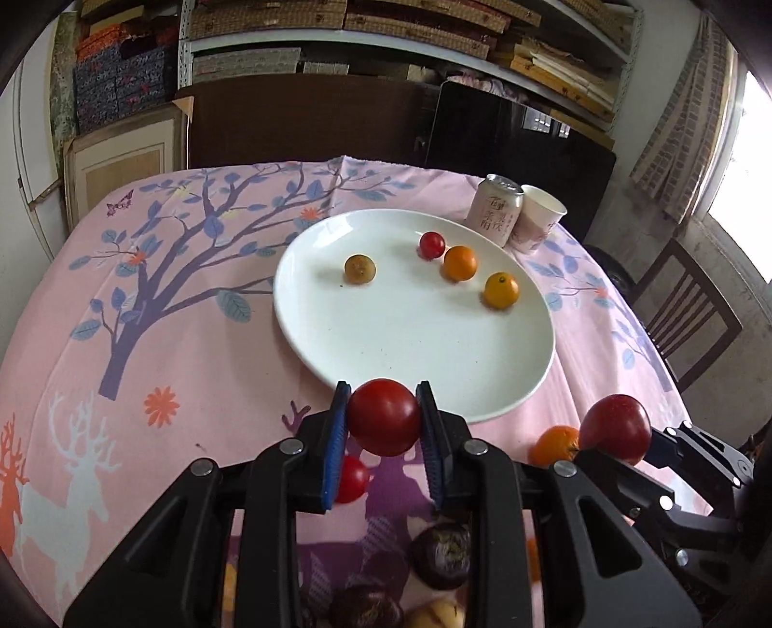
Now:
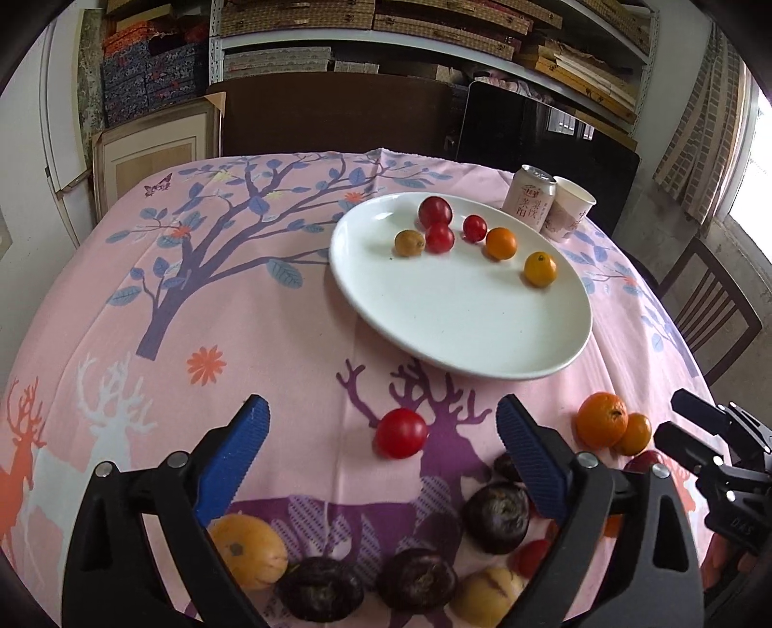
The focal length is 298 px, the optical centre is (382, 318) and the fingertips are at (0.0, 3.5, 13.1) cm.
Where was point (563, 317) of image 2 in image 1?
[524, 342]
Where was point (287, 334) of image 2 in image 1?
[235, 373]
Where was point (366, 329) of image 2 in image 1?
[307, 370]
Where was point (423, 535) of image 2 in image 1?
[370, 571]
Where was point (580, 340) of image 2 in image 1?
[541, 369]
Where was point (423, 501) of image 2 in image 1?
[369, 540]
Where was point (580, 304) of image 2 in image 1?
[542, 328]
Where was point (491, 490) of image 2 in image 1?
[435, 532]
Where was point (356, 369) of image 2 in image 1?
[301, 410]
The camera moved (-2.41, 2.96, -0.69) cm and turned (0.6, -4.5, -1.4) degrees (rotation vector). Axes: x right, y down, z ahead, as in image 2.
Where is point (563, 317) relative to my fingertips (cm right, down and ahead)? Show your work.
Same point in image 1: (524, 342)
Lens distortion: too large to triangulate
Depth by eye ≈ 25.1 cm
Right of the camera ≈ 17.6 cm
Down from the camera ≈ -0.1 cm
From the fingertips = (right, down, depth) - fingertips = (17.6, -0.1, 25.1) - (0.0, 3.5, 13.1) = (17.6, -3.6, 12.0) cm
Between the fingers? no
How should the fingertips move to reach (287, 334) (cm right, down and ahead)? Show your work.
Same point in image 1: (235, 373)
Lens distortion: too large to triangulate
Depth by eye ≈ 21.7 cm
Right of the camera ≈ -7.2 cm
Down from the camera ≈ 1.2 cm
From the fingertips = (right, down, depth) - fingertips = (-7.2, 1.2, 21.7) - (0.0, 3.5, 13.1) = (-7.2, -2.3, 8.6) cm
Between the fingers? no
